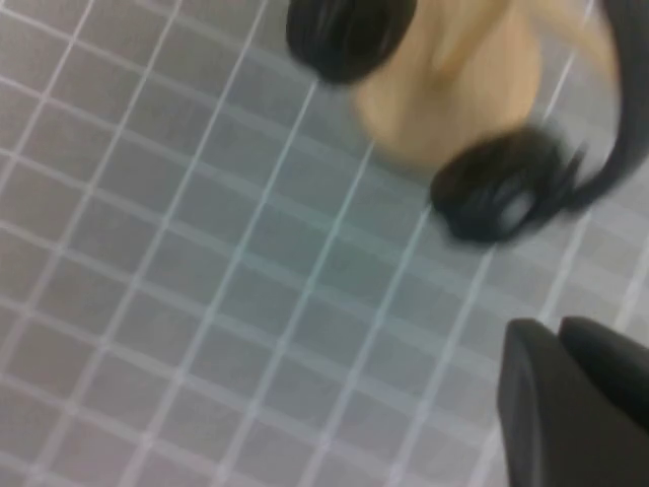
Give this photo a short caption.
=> Black headphones on a wooden stand
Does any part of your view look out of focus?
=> Yes, parts of the view are blurry.
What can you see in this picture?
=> A blurry view of what look like black headphones on a tan wooden stand, on a grey surface crossed by a grid of pale lines, with dark shapes at the lower right edge.
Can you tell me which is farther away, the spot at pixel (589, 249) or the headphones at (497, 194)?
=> spot at pixel (589, 249)
